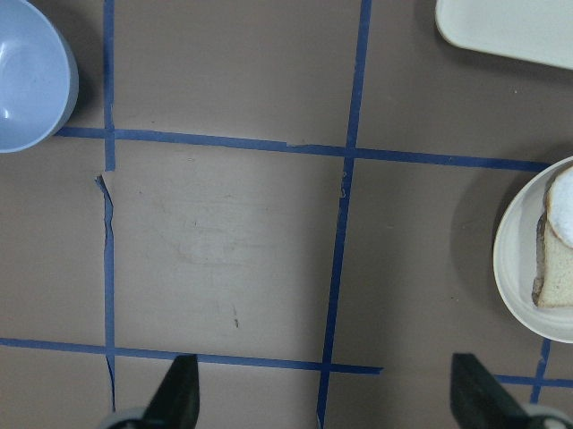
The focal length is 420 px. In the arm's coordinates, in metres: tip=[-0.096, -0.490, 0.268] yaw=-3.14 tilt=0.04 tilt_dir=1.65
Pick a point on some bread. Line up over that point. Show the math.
Bread: at (553, 281)
Where the gripper would land: (301, 230)
Error right in the picture ≈ 0.256 m
Error up in the picture ≈ -0.055 m
Picture right, in the arm's axes = (cos(yaw), sin(yaw)) = (cos(-3.14), sin(-3.14)) = (-1.000, -0.002)
Picture up, in the arm's axes = (-sin(yaw), cos(yaw)) = (0.002, -1.000)
Move = error right × picture right + error up × picture up = 0.256 × (-1.000, -0.002) + (-0.055) × (0.002, -1.000) = (-0.256, 0.054) m
New position = tip + move = (-0.096, -0.490) + (-0.256, 0.054) = (-0.352, -0.436) m
Distance to move = √((-0.256)² + 0.054²) = 0.262 m
Already lined up (within 0.02 m)? 0.262 ≥ 0.02, so no
